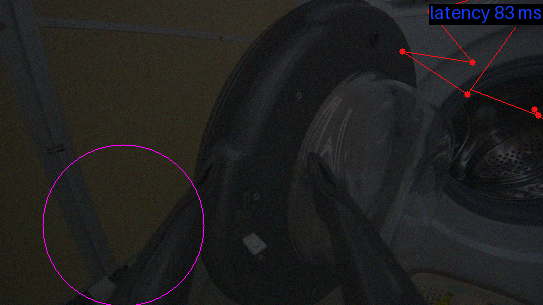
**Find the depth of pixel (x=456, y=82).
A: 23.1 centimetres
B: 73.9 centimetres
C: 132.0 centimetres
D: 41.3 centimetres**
D: 41.3 centimetres

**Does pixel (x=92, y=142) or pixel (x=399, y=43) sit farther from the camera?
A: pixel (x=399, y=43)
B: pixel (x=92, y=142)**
B: pixel (x=92, y=142)

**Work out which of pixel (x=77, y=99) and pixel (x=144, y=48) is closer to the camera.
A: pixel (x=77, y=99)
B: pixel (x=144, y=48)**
A: pixel (x=77, y=99)

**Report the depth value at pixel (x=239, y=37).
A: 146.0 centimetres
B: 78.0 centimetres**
B: 78.0 centimetres

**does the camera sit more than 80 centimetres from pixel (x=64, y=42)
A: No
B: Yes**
A: No

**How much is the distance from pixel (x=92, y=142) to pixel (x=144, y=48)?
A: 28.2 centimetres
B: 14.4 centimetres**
A: 28.2 centimetres

